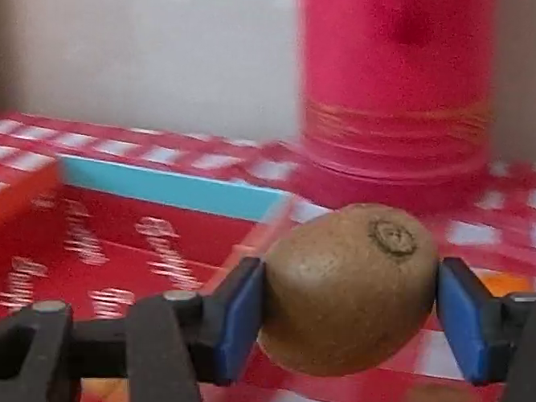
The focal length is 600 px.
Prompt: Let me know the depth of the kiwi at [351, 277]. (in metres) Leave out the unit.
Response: 0.116

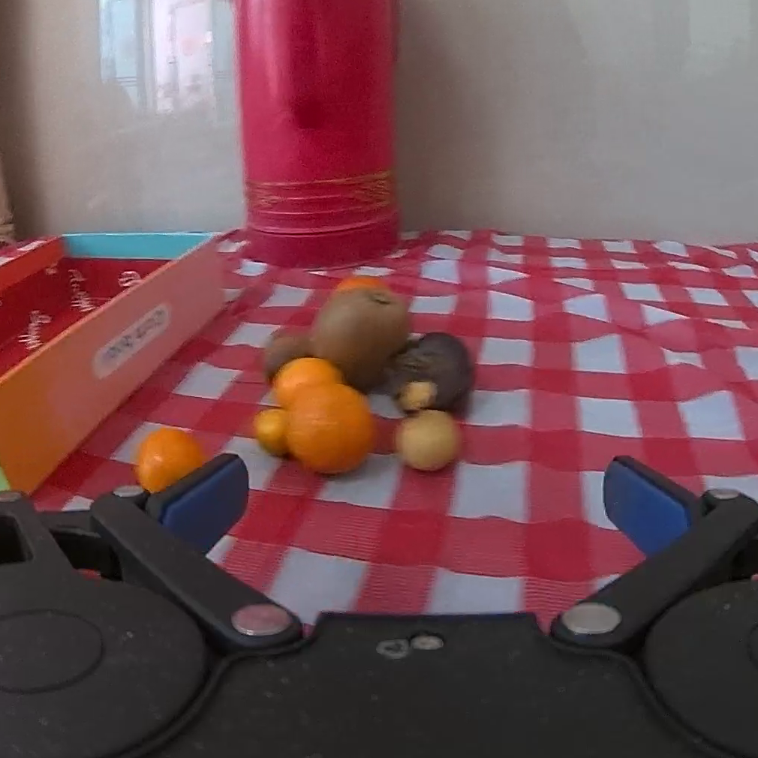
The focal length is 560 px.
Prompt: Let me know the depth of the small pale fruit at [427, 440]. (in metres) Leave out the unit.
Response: 0.225

